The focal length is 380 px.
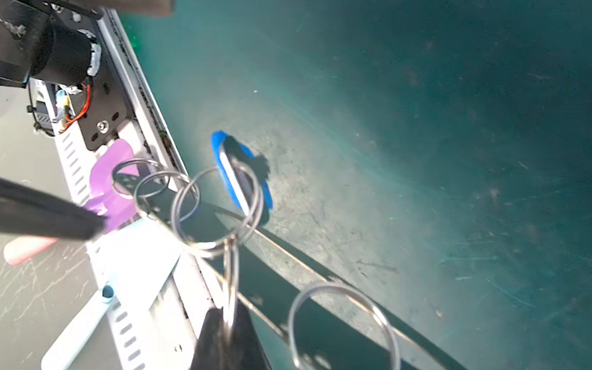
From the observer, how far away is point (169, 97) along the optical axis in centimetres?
36.1

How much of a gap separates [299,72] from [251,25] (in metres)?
0.066

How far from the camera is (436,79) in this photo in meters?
0.279

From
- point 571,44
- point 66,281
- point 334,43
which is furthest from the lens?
point 66,281

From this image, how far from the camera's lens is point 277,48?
32.0cm

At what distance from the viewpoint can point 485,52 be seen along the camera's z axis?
0.269 meters

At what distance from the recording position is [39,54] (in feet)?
1.010

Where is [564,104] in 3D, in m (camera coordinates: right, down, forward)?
(0.155, -0.048, 0.256)

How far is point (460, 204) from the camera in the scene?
0.275 m

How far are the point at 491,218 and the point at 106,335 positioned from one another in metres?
0.340

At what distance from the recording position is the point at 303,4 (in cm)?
31.2

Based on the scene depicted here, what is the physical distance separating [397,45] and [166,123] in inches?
8.64

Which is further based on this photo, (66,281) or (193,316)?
(66,281)

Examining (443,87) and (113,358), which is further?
(113,358)

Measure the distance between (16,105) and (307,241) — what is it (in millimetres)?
428

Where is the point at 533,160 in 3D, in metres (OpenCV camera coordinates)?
(0.138, -0.017, 0.262)

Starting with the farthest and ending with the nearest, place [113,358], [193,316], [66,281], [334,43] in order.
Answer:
1. [66,281]
2. [113,358]
3. [193,316]
4. [334,43]

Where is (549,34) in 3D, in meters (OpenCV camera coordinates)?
(0.153, -0.089, 0.257)

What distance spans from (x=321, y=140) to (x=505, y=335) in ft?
0.501

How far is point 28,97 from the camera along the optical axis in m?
0.439

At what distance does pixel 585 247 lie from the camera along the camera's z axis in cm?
25.6

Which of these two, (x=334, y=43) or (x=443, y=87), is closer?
(x=443, y=87)

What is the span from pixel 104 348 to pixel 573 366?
353 millimetres
